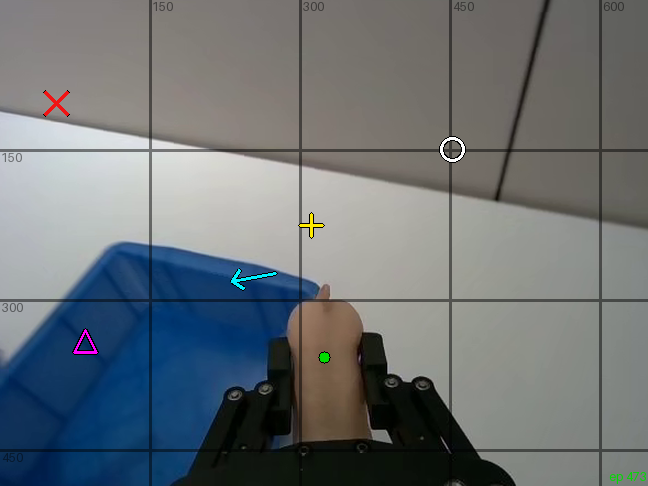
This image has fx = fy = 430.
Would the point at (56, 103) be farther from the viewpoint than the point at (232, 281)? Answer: Yes
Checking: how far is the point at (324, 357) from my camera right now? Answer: About 6.4 inches from the camera.
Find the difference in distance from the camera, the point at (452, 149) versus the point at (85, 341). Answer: 4.3 inches, approximately.
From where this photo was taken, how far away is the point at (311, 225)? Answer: Somewhere near 16.9 inches.
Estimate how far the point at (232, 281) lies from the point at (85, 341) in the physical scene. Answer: 4.8 inches or so.
